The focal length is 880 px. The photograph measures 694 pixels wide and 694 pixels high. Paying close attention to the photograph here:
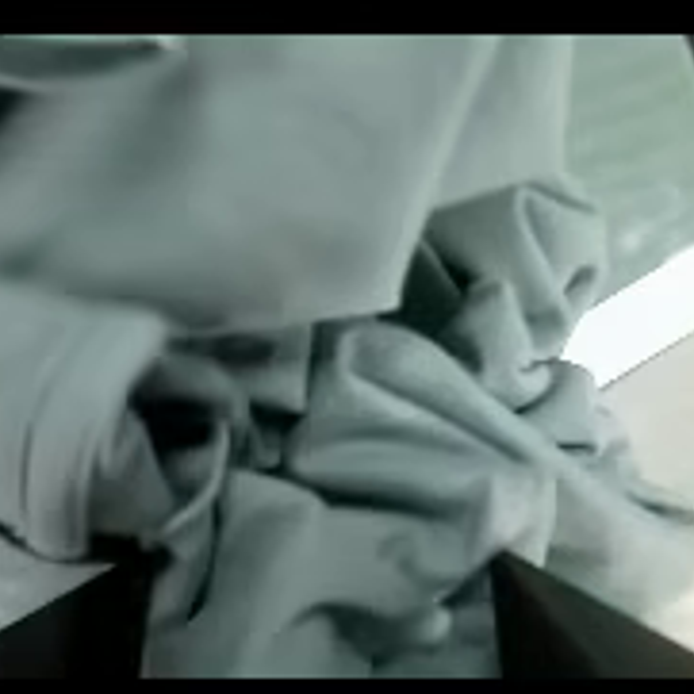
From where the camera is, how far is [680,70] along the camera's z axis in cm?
28.3

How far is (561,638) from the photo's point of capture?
154mm

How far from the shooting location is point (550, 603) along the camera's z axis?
0.531ft

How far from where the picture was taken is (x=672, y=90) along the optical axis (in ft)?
0.931

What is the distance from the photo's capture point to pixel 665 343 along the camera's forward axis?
1.017 feet

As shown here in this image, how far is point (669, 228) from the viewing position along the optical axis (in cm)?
29.7

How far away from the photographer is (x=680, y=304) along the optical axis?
0.307 m

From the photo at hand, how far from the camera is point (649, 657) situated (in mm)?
137

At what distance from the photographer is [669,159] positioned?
0.950 feet
